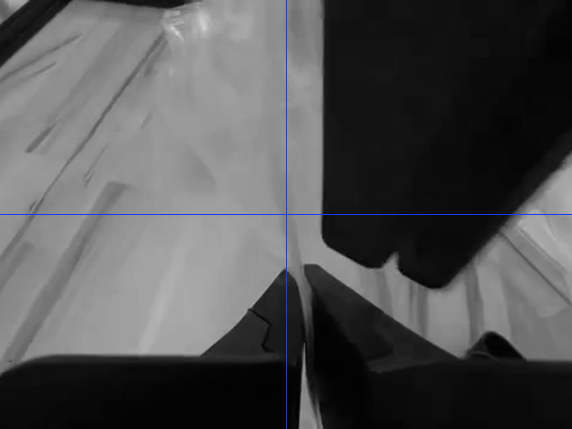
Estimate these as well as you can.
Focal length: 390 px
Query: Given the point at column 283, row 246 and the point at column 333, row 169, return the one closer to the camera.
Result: point at column 333, row 169
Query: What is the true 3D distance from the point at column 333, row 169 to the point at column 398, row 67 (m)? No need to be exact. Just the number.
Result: 0.02
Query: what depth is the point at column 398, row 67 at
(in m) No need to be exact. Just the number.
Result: 0.06
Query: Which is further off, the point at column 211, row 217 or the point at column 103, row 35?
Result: point at column 103, row 35
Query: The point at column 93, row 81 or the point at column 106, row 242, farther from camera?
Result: point at column 93, row 81
